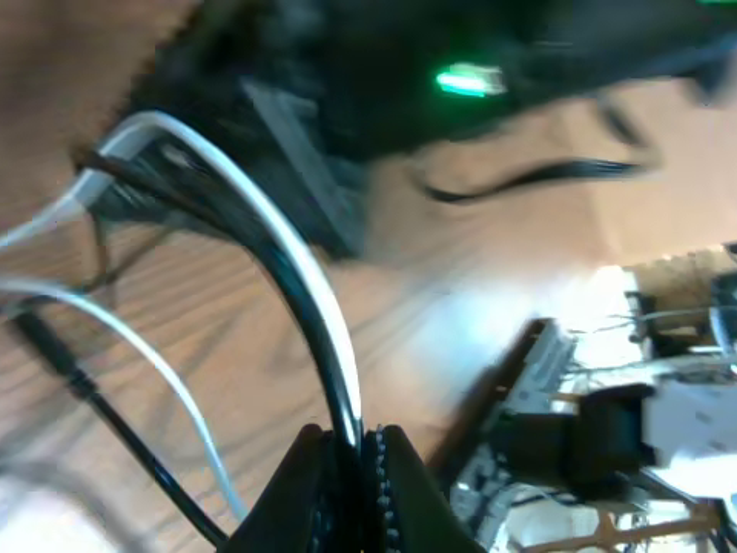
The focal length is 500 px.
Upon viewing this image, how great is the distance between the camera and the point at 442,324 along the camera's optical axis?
1.541 feet

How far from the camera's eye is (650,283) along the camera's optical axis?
3562 millimetres

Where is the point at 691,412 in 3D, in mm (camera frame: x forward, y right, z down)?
(327, 210, 88)

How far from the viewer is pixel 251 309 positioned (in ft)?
1.033

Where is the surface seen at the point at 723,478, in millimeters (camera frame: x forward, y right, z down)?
(313, 221, 126)

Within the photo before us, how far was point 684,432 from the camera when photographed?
0.324 metres

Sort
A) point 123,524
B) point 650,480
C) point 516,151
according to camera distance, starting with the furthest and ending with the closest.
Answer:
point 516,151
point 650,480
point 123,524

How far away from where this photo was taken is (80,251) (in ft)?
0.805

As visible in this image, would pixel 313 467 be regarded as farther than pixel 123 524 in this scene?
No

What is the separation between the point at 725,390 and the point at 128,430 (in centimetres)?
35.4

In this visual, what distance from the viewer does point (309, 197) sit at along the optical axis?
0.126 m

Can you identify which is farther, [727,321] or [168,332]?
[727,321]

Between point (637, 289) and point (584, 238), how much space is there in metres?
3.216

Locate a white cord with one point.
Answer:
(327, 307)

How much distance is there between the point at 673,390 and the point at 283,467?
352 mm

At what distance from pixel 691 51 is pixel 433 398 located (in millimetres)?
359

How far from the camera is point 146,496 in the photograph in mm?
247

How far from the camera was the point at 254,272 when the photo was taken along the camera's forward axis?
32.2 cm
